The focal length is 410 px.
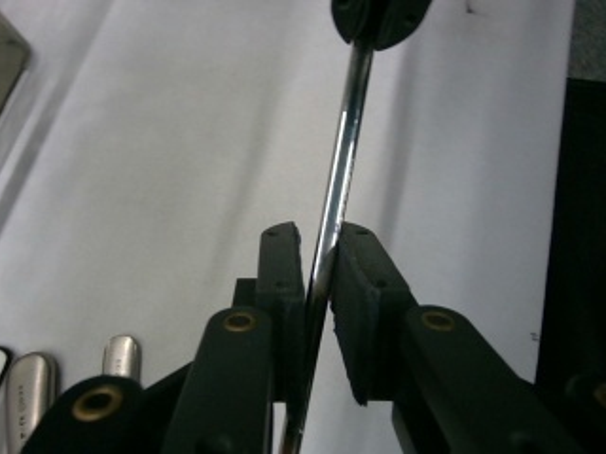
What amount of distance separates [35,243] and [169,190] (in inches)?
2.36

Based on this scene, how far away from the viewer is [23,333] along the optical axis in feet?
0.505

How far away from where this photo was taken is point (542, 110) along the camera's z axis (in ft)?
0.595

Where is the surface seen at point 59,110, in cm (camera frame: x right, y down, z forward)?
(-11.2, -5.4, 18.2)

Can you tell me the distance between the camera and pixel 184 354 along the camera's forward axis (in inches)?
6.00

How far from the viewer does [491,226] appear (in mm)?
167

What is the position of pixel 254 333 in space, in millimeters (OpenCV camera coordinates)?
(-8, 18, 67)

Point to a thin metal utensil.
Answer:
(332,203)

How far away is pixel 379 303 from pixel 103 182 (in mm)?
144

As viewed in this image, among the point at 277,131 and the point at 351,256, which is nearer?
the point at 351,256

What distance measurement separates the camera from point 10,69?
178 mm

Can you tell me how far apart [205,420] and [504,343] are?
0.447ft

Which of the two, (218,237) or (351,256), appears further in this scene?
(218,237)

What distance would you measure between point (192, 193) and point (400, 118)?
0.313 feet

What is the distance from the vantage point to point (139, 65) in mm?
189

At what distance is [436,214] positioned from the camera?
0.551 feet

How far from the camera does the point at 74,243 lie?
0.165 metres
